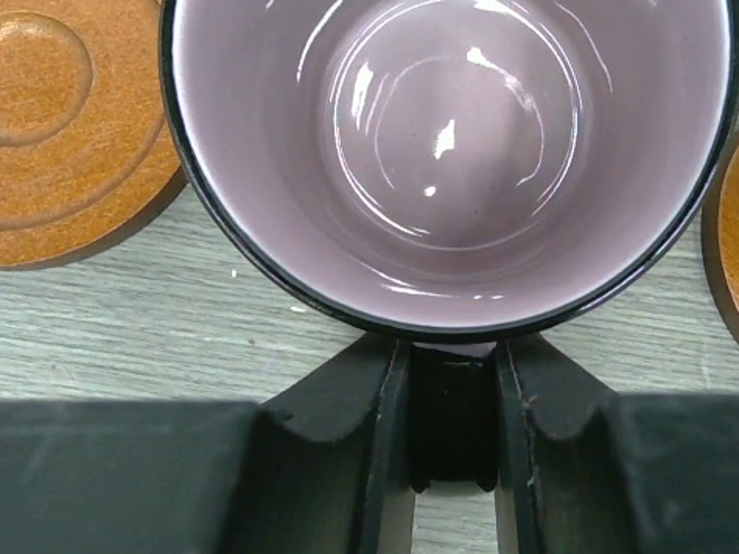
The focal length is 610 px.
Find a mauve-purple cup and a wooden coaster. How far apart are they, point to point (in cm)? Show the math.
Mauve-purple cup: at (451, 70), depth ≈ 13.4 cm
Wooden coaster: at (75, 161), depth ≈ 17.1 cm
Gap across the image ≈ 10.8 cm
Depth gap = 17.1 - 13.4 = 3.7 cm
Straight-line distance = sqrt(gap across the image^2 + depth gap^2) = sqrt(10.8^2 + 3.7^2) = 11.4 cm
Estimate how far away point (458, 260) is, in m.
0.13
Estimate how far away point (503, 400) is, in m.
0.08
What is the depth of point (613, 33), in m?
0.12
